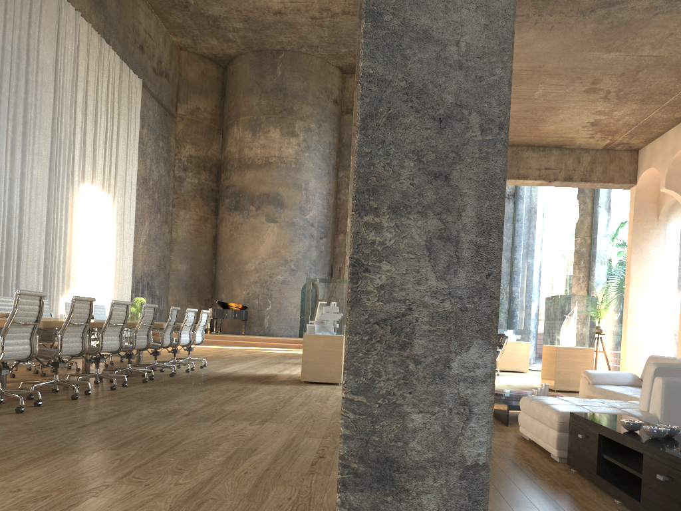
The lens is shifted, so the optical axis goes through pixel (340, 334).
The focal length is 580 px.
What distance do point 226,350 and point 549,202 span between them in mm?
10679

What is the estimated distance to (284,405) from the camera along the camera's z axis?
20.1ft

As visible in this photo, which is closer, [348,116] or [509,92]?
[509,92]

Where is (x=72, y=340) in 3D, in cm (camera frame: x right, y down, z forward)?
(-271, 6, 592)

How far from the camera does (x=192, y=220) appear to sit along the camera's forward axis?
939 inches

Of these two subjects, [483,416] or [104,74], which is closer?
[483,416]

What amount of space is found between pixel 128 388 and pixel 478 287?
593cm

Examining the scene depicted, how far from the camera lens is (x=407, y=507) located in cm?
172

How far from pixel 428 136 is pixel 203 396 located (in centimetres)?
524

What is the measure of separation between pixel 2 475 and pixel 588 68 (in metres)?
6.75

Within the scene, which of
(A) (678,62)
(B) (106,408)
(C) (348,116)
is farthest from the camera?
(C) (348,116)

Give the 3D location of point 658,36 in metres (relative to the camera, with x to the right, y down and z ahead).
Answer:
(3.10, -2.91, 5.71)

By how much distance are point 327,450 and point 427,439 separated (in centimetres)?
236

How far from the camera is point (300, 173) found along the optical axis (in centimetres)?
2317

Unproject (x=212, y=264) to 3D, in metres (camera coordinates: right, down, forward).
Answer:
(-5.43, -2.97, 24.79)

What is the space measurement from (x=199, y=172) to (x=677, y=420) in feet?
74.6

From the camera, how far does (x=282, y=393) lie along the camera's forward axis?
717 centimetres

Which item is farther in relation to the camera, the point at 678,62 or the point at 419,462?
the point at 678,62

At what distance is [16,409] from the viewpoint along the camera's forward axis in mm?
4824

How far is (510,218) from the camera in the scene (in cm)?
1562

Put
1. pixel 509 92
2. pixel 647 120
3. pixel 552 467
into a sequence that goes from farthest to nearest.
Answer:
pixel 647 120 → pixel 552 467 → pixel 509 92

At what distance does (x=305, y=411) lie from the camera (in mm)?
5776

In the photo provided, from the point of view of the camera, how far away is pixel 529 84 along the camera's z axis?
22.9 feet
